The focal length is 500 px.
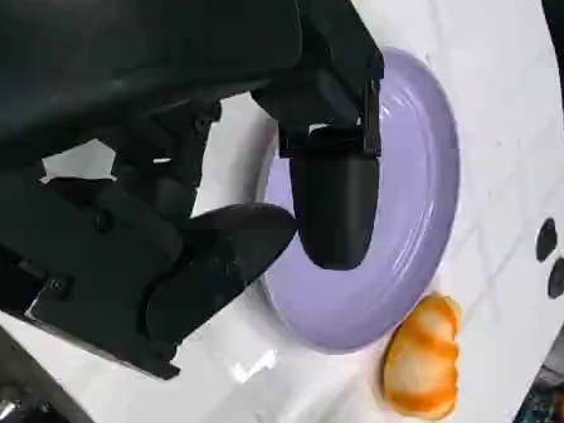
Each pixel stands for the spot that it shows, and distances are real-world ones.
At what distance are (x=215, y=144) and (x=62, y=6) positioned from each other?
0.657ft

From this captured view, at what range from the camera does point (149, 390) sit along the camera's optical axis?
263 millimetres

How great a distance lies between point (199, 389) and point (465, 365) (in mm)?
325

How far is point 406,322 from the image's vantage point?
400 millimetres

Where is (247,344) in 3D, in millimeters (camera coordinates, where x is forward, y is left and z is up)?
(301, 20, -79)

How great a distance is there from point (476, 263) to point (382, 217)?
17.5 cm

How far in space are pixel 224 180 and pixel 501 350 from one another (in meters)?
0.44

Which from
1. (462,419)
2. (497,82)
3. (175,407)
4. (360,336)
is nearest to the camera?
(175,407)

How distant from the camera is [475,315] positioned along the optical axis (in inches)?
19.47

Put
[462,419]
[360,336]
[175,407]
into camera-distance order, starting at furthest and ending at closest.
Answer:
1. [462,419]
2. [360,336]
3. [175,407]

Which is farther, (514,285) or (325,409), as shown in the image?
(514,285)

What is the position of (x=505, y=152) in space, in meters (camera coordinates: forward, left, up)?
(0.475, -0.220, 0.058)

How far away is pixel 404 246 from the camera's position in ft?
1.24

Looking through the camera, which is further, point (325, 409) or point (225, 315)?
point (325, 409)

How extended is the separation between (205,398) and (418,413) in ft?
0.63

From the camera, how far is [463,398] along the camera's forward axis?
20.28 inches

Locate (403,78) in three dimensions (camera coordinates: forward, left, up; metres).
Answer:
(0.323, -0.081, 0.089)

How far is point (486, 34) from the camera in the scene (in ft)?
1.35

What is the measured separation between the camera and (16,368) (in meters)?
0.96

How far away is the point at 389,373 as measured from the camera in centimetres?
39.4

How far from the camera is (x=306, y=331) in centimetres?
31.1

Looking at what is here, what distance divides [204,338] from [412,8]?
26.0 centimetres

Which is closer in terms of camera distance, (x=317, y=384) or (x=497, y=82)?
(x=317, y=384)
